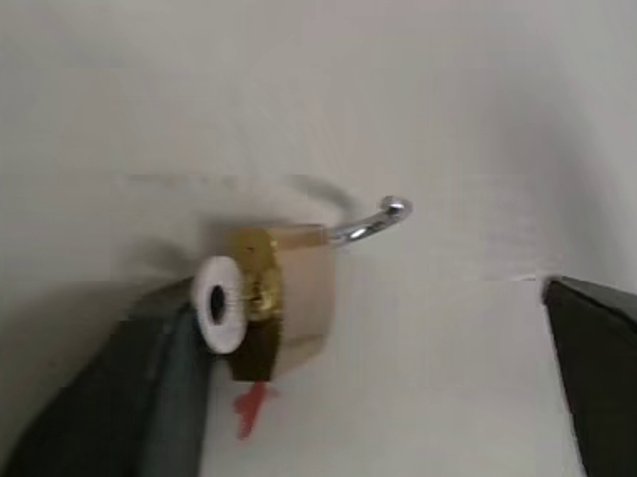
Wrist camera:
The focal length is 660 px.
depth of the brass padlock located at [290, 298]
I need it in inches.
4.0 inches from the camera.
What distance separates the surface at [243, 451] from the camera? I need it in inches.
Somewhere near 4.0 inches.
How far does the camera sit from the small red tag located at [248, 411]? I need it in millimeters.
104 millimeters or so.
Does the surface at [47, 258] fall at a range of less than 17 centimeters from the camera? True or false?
true
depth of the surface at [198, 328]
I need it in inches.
The depth is 3.6 inches.
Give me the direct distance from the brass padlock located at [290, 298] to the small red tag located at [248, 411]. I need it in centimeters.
My estimate is 2.0 centimeters.
